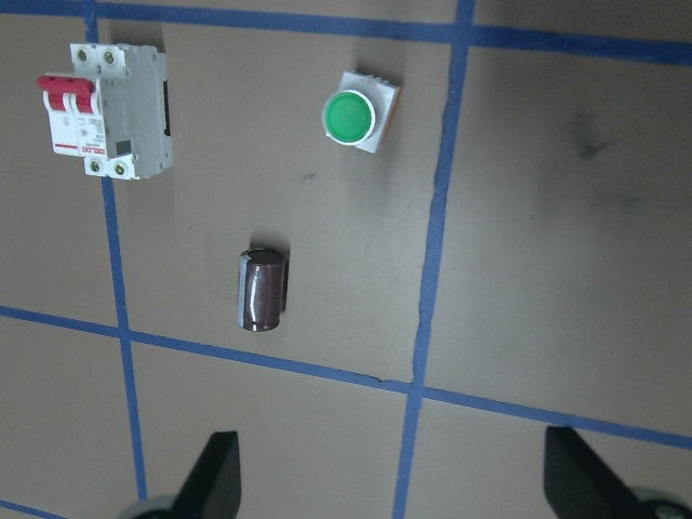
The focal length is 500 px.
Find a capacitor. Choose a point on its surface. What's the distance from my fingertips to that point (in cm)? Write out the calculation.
Where the fingertips would meet: at (387, 440), depth ≈ 16.0 cm
Capacitor: at (263, 265), depth ≈ 32.7 cm
Ahead = object depth - fingertip depth = 32.7 - 16.0 = 16.7 cm
Right of the fingertips ≈ -6.9 cm
Down from the fingertips ≈ -5.4 cm
Straight-line distance = √(ahead² + right² + down²) = √(16.7² + (-6.9)² + (-5.4)²) = 18.9 cm
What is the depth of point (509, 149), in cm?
29.3
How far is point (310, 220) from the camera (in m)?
0.335
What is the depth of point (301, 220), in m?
0.337
